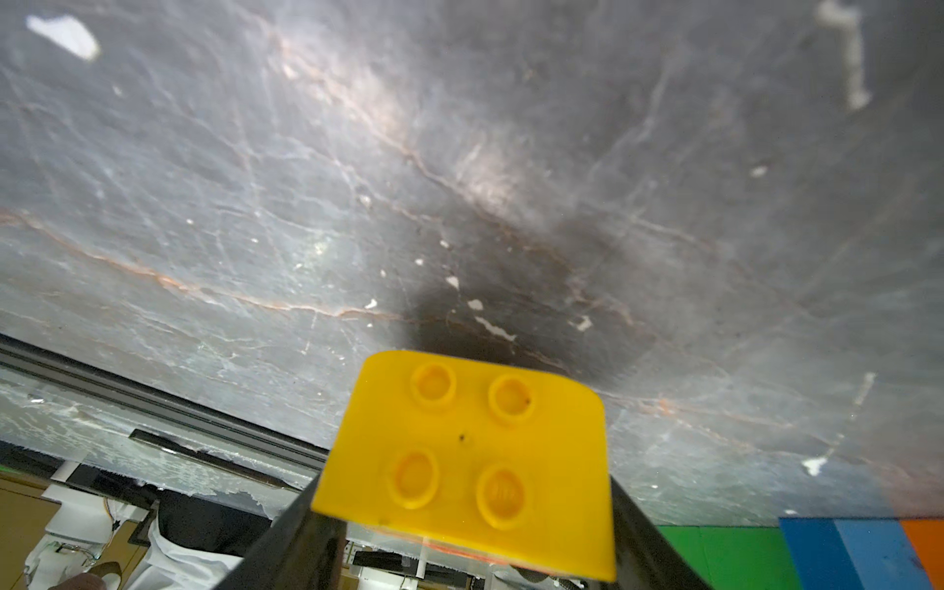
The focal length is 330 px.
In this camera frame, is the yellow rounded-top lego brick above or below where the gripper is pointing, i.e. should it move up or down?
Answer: up
